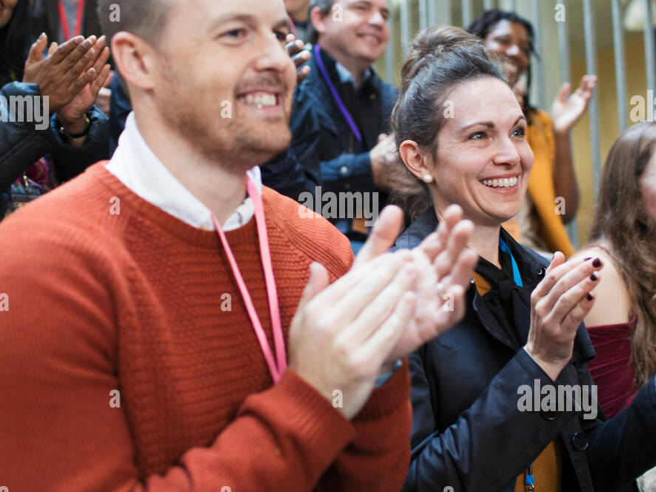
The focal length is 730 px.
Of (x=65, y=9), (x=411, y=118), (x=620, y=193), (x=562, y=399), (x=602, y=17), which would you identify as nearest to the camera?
(x=562, y=399)

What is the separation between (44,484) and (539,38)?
331 cm

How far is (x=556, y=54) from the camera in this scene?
5.05m

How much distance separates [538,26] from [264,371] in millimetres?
2848

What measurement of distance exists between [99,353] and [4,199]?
1.01 metres

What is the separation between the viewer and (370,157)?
93.6 inches

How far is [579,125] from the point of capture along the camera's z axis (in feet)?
30.2

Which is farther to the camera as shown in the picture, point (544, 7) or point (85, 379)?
point (544, 7)

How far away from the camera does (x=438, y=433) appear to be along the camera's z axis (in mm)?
1455

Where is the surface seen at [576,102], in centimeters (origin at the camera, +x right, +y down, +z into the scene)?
(109, -63, 320)

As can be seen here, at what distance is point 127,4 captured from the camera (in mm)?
1067

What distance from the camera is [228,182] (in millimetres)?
1055

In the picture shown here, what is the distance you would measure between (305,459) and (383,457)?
0.74 feet

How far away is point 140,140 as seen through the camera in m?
1.05

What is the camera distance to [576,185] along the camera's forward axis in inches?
134

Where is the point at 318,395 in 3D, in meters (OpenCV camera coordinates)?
(-0.01, 0.18, 0.89)

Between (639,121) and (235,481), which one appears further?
(639,121)

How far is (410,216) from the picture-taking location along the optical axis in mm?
1859

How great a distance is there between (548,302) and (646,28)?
231 centimetres

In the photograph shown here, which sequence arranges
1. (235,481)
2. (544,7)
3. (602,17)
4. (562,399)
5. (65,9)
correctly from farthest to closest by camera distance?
(602,17) > (544,7) > (65,9) > (562,399) > (235,481)

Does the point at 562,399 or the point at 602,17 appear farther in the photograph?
the point at 602,17

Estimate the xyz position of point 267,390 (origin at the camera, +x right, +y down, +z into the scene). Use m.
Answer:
(-0.08, 0.18, 0.93)

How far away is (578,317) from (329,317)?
60 cm
